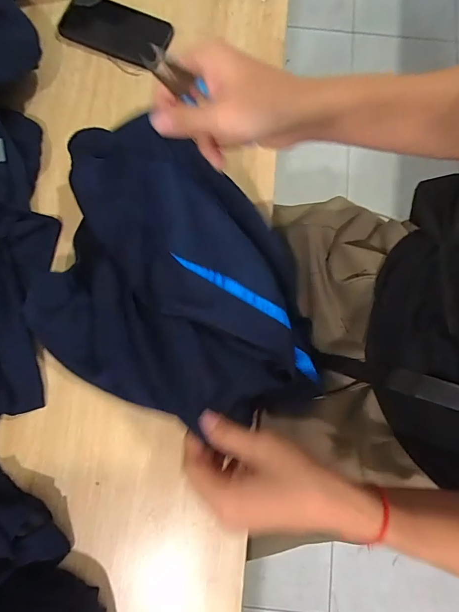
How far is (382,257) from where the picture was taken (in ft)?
1.497

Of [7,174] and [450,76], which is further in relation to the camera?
[7,174]

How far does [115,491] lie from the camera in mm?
434

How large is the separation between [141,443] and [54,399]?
11.3 centimetres

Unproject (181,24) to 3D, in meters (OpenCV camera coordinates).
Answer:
(-0.069, -0.405, 0.560)

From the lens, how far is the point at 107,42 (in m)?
0.538

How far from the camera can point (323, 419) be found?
1.605 feet

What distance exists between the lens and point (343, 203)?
1.883ft

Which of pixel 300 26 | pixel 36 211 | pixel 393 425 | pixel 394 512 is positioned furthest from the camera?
pixel 300 26

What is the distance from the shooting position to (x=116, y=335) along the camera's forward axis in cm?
42.6

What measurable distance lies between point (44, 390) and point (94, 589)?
22.0 cm

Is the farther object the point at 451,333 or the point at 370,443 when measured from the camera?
the point at 370,443

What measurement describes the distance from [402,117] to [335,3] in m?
1.575

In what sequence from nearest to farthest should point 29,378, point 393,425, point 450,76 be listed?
1. point 450,76
2. point 393,425
3. point 29,378

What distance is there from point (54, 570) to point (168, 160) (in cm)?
43.7

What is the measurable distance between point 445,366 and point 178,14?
58.9 centimetres

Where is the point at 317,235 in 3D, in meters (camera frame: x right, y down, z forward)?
(0.121, -0.097, 0.531)

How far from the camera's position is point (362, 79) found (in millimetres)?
334

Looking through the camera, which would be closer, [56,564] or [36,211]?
[56,564]

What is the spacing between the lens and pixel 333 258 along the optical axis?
1.586 ft

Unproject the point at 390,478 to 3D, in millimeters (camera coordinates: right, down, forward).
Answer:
(177, 190, 422)

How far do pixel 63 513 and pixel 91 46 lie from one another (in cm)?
60.7

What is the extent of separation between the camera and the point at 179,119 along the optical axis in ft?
1.126
